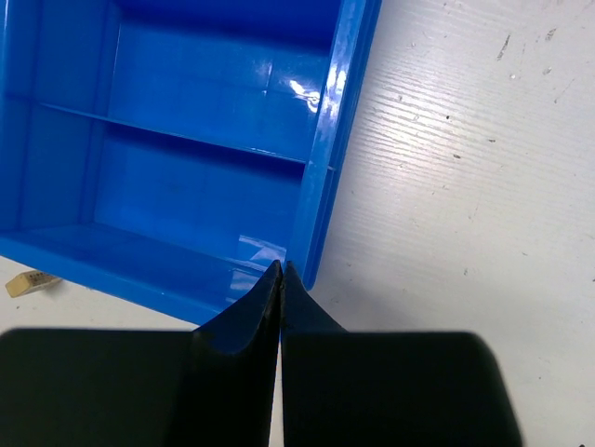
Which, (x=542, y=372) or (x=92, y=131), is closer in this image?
(x=542, y=372)

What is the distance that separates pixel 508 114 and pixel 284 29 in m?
0.15

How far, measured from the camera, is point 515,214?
0.728ft

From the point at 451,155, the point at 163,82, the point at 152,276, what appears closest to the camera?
the point at 152,276

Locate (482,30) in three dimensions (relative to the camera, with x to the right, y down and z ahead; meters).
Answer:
(0.111, -0.119, 0.216)

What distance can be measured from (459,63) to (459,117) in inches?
1.27

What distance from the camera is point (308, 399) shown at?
3.0 cm

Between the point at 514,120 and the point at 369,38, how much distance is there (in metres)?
0.10

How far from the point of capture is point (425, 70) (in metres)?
0.23

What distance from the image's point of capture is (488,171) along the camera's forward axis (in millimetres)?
223

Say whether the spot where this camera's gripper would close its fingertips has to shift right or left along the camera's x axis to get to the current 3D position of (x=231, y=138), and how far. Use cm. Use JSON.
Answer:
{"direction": "left", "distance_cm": 4.1}

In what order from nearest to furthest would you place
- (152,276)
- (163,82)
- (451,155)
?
(152,276)
(451,155)
(163,82)

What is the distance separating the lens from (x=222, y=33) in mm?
248

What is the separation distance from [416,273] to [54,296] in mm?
299

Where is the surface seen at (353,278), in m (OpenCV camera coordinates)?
(0.038, 0.034, 0.249)

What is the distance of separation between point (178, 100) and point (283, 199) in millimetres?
106

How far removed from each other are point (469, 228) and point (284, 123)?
0.14 meters

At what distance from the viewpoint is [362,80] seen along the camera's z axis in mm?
232

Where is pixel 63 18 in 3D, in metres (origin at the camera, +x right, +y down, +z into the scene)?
(-0.144, -0.130, 0.222)

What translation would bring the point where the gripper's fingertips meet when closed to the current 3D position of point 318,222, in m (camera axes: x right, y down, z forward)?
(0.017, -0.020, 0.042)

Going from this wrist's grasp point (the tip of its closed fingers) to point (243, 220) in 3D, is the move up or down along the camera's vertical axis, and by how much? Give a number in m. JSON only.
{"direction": "up", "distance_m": 0.023}

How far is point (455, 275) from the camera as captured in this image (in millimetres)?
234

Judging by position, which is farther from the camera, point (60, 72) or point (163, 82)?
point (163, 82)

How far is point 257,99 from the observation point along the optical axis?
0.813 ft

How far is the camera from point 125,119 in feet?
0.90

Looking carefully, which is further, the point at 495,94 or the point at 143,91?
the point at 143,91

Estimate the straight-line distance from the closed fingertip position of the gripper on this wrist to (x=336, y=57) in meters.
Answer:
0.09
